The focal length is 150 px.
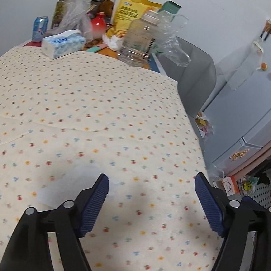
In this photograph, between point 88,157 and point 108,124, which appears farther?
point 108,124

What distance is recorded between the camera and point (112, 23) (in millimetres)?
580

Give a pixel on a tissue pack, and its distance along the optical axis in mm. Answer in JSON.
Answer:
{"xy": [63, 43], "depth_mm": 349}

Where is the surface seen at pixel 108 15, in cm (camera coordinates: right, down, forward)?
(-17.2, -66.6, 60.4)

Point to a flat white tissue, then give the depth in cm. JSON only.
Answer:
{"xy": [68, 189], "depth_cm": 17.9}

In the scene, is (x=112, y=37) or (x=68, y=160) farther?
(x=112, y=37)

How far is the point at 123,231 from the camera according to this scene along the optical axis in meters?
0.17

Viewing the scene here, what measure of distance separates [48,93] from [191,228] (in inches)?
15.18

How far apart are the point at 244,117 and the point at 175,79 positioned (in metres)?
0.60

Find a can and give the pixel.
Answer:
[40, 28]

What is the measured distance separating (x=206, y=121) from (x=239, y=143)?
393 millimetres

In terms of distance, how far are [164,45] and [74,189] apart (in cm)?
56.5

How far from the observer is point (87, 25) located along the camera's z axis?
18.30 inches

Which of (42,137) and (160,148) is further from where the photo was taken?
(160,148)

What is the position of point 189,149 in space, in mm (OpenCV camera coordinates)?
(125, 34, 322)

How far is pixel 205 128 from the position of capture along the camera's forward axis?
1.20 m

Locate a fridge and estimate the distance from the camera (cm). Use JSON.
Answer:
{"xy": [269, 99], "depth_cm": 65.5}

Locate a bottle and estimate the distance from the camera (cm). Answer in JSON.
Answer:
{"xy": [137, 40], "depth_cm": 43.1}

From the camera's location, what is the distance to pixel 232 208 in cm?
6.2

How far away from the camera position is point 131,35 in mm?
429

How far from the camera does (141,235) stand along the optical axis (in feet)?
0.56

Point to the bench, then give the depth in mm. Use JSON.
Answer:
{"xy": [68, 109], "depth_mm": 267}

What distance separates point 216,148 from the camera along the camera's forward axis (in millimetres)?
1108
